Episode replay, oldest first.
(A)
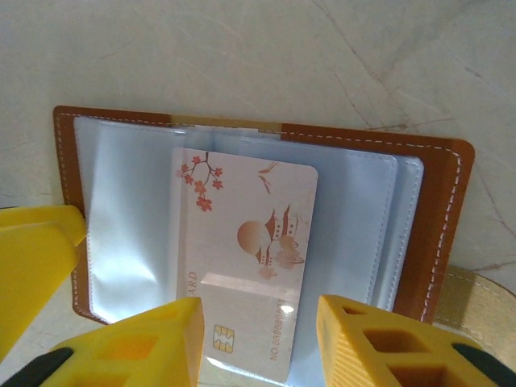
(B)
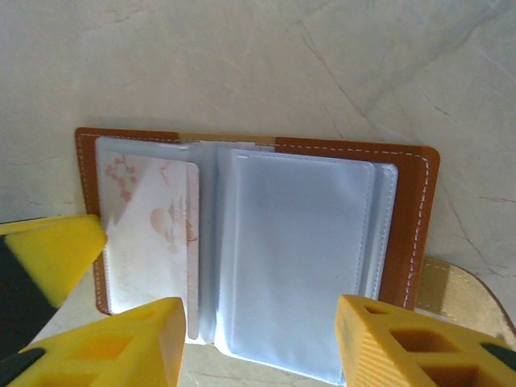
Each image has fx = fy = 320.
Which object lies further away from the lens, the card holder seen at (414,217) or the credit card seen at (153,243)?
The credit card is the farther one.
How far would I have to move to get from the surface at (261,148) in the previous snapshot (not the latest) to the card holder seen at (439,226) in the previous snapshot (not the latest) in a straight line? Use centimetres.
roughly 6.3cm
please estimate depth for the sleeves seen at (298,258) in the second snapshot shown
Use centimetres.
The depth is 12.5cm.
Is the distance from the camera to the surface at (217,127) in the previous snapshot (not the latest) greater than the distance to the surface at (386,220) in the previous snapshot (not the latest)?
Yep.
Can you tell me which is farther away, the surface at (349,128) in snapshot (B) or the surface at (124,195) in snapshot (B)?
The surface at (124,195) in snapshot (B), by depth.
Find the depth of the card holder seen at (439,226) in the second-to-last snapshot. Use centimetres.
About 10.0cm.
